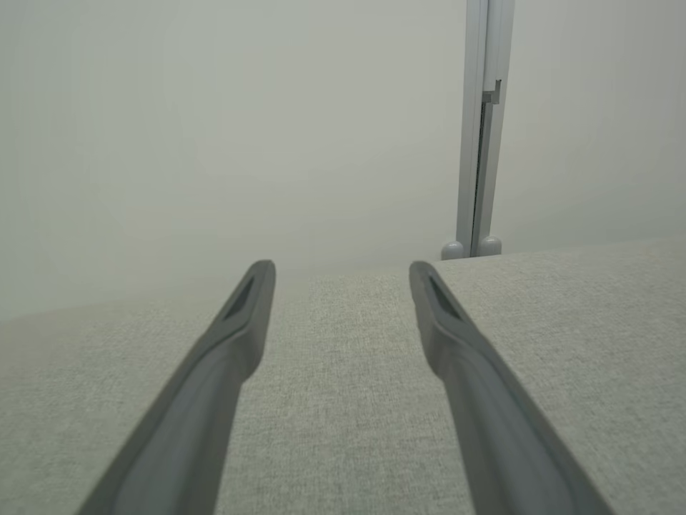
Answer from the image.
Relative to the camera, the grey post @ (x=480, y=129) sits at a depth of 55 centimeters.
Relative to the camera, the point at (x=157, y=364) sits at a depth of 24 centimeters.
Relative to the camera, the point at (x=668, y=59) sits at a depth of 49 centimeters.
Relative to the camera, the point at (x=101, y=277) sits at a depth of 63 centimeters.
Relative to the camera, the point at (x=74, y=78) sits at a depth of 49 centimeters.
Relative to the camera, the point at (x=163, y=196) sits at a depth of 57 centimeters.
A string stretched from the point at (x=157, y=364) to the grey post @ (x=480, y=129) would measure 54 centimeters.
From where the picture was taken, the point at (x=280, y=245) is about 61 centimeters away.
